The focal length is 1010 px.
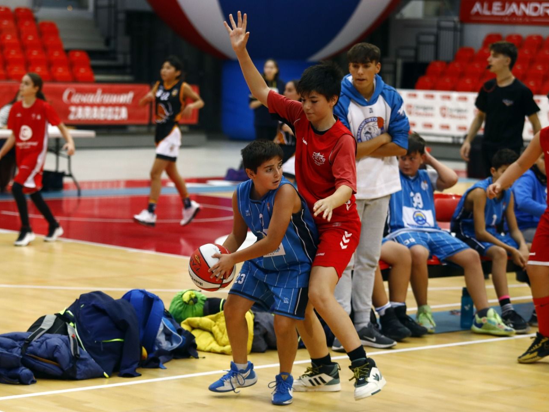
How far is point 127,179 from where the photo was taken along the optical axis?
16.8 m

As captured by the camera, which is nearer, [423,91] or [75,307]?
[75,307]

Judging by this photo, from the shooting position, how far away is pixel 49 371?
5580 millimetres

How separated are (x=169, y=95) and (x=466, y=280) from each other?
18.0 feet

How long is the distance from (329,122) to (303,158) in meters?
0.24

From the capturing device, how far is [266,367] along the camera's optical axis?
6090mm

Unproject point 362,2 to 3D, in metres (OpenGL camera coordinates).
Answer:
(2.07, 4.76, -23.72)

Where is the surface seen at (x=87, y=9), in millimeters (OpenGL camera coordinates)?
(-4829, 5084, -26166)

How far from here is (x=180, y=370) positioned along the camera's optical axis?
5965 millimetres

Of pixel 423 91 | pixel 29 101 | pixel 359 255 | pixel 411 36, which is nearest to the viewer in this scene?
pixel 359 255

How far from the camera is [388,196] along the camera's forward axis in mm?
6568

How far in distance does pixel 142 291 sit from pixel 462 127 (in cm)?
1622

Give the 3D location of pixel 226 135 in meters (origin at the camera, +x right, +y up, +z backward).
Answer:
(-1.27, 1.87, -27.01)

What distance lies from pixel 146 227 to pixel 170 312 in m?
5.40

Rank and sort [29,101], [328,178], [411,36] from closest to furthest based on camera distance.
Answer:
[328,178]
[29,101]
[411,36]

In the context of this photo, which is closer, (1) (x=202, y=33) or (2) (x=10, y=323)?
(2) (x=10, y=323)

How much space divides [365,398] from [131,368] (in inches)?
53.1

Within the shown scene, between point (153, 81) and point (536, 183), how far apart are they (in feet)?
58.7

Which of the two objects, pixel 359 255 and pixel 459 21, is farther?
pixel 459 21

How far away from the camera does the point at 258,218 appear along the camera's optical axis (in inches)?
208

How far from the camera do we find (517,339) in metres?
7.18

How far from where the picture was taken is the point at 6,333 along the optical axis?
20.3 feet

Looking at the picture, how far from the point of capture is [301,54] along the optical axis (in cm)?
2457
